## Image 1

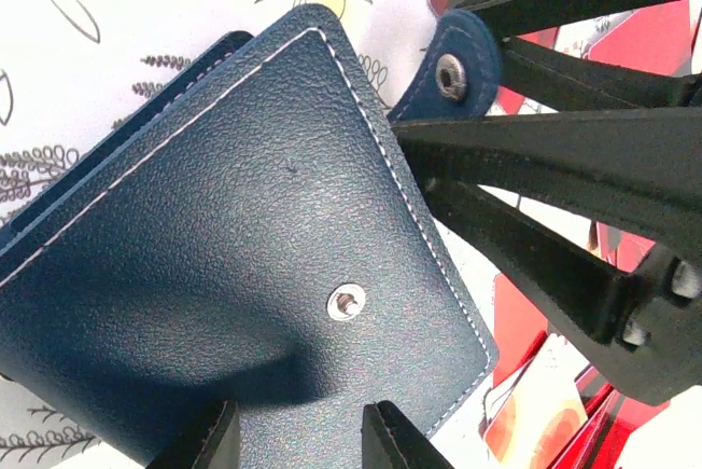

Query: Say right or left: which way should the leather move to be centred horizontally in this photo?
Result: Left
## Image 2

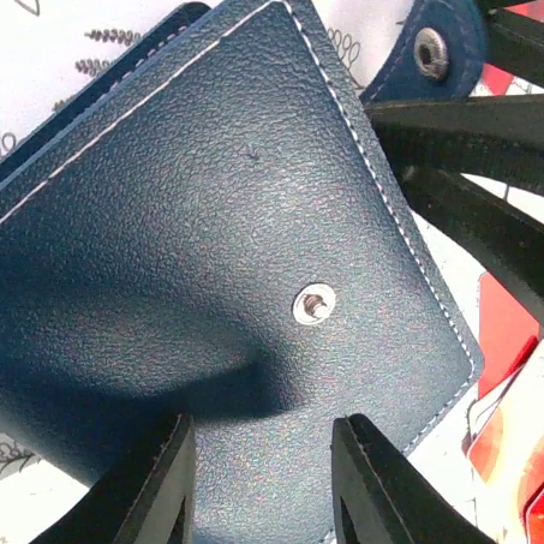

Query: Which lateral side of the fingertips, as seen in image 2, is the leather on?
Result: Right
